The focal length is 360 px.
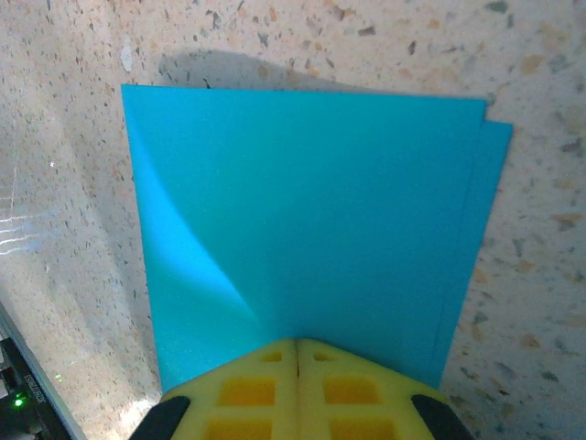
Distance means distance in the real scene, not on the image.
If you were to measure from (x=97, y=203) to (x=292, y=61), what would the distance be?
0.124 metres

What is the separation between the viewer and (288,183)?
81 mm

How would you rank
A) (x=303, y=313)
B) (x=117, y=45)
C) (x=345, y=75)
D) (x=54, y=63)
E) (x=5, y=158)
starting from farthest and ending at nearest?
(x=5, y=158), (x=54, y=63), (x=117, y=45), (x=303, y=313), (x=345, y=75)

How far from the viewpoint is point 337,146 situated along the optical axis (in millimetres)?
71

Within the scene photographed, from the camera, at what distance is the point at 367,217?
0.070 meters

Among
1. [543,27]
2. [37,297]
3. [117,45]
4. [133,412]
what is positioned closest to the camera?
[543,27]

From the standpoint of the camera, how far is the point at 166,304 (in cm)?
13.3

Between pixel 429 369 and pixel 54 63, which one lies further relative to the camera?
pixel 54 63

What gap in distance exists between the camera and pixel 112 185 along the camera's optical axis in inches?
5.71

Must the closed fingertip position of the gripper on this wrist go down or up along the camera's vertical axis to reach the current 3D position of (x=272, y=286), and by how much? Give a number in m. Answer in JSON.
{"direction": "up", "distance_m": 0.018}

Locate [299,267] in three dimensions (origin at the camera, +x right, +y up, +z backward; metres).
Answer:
(0.001, -0.010, -0.085)

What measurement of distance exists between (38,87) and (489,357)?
0.706 ft

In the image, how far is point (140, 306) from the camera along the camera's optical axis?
0.507 feet

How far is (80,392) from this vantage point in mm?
261

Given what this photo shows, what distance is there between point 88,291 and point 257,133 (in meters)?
0.164

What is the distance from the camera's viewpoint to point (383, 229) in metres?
0.069

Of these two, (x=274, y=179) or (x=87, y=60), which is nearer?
(x=274, y=179)

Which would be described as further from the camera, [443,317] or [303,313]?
[303,313]

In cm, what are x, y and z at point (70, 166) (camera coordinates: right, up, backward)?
(-10.8, 2.8, -17.1)

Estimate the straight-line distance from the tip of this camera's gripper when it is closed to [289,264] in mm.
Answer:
25

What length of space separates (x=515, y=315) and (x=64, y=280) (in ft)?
0.797

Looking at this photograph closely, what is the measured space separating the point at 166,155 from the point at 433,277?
0.084 m

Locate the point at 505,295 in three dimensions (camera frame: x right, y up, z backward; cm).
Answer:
(3.5, -1.2, -5.9)

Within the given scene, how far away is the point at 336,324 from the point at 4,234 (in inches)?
13.65

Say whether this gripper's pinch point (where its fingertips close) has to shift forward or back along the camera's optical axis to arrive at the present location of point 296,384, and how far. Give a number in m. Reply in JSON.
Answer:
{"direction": "back", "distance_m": 0.025}

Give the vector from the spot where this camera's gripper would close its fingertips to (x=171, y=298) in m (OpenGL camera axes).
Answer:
(-0.046, 0.008, -0.037)

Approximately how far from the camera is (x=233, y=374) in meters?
0.072
